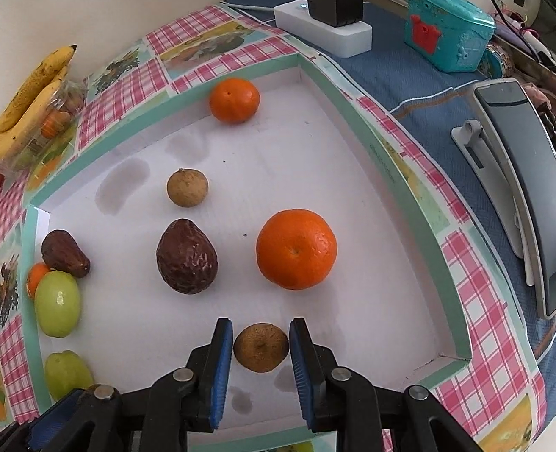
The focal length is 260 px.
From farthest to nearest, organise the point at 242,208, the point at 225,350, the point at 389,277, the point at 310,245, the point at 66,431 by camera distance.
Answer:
the point at 242,208 > the point at 389,277 > the point at 310,245 > the point at 225,350 > the point at 66,431

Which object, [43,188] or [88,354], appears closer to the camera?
[88,354]

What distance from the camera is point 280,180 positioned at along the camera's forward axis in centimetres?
16.2

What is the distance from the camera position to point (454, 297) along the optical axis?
99mm

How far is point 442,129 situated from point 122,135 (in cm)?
25.4

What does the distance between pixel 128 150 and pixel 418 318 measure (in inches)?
9.60

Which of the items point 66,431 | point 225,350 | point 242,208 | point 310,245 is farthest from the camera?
point 242,208

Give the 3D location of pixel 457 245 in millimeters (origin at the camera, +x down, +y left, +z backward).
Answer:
(8, -112, -133)

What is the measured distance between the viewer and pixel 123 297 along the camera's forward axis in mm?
148

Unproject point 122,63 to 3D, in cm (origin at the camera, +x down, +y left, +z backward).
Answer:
(-26.1, 22.8, -28.9)

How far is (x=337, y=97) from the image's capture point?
0.506ft

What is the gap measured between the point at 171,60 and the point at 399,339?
34.7cm

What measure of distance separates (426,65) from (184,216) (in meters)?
0.27

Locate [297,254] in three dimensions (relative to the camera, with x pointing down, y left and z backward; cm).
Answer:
(1.2, -0.8, -11.1)

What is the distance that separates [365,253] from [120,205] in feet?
0.58

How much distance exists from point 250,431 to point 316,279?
89mm

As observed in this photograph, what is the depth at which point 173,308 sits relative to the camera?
141mm

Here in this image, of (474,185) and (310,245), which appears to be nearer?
(310,245)

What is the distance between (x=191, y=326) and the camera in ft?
0.44

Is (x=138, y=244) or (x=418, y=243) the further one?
(x=138, y=244)

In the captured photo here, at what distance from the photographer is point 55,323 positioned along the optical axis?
0.12 meters

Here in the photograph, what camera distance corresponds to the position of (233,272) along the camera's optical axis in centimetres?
14.4

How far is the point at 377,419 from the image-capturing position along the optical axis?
0.05 metres
